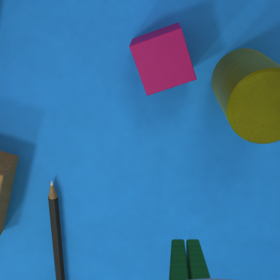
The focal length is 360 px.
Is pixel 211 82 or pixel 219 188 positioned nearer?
pixel 211 82

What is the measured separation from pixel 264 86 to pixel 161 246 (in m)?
0.170

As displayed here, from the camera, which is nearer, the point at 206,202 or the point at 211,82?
the point at 211,82

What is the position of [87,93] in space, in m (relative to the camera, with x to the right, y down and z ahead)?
(-0.036, -0.032, 0.250)

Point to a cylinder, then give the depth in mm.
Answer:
[258, 96], 182 mm

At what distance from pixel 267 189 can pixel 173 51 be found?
5.30 inches

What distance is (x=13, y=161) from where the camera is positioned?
262 millimetres

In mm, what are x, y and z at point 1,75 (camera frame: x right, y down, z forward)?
(-94, -44, 248)

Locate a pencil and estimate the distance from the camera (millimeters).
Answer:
(56,232), 289 millimeters

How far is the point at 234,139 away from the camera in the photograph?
259 mm

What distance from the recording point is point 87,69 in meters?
0.243

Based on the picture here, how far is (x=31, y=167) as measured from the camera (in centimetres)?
27.5

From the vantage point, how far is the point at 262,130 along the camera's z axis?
0.621 feet

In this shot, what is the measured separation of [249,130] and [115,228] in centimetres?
15.1

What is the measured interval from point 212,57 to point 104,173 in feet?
0.376

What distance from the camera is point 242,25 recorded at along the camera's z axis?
0.228 m

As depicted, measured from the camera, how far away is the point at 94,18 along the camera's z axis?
0.755 feet

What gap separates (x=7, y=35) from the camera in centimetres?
23.7

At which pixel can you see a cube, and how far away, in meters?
[162, 59], 0.208 meters
